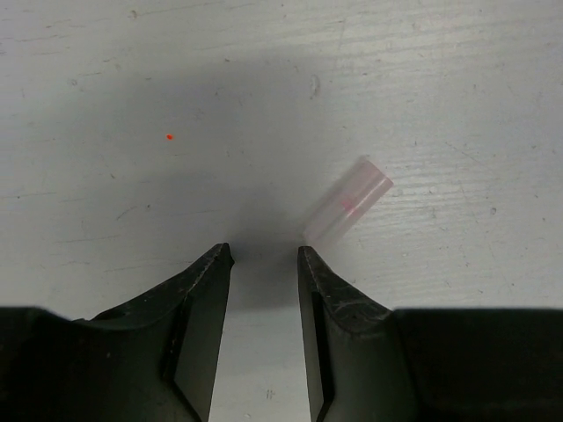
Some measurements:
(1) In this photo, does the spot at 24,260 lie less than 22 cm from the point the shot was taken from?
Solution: Yes.
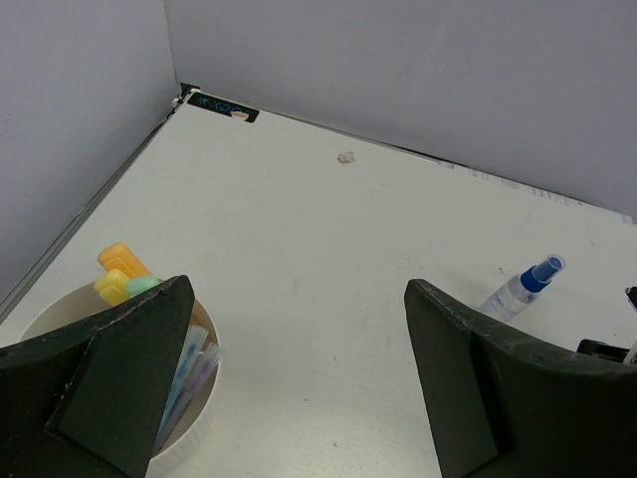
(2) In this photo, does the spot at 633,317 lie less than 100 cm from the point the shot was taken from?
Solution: Yes.
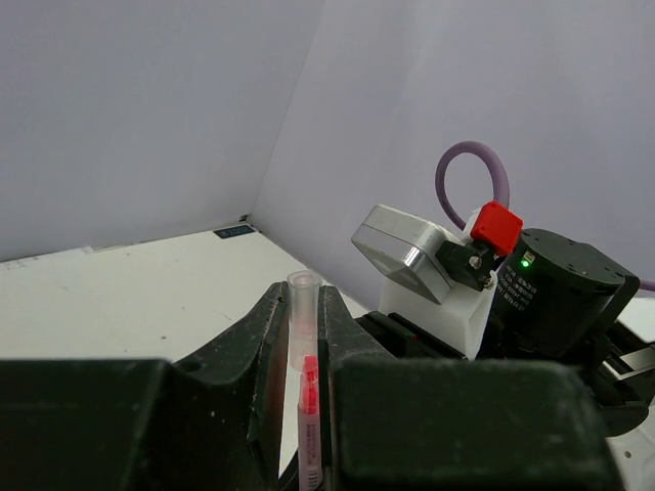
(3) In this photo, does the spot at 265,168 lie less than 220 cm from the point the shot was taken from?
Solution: Yes.
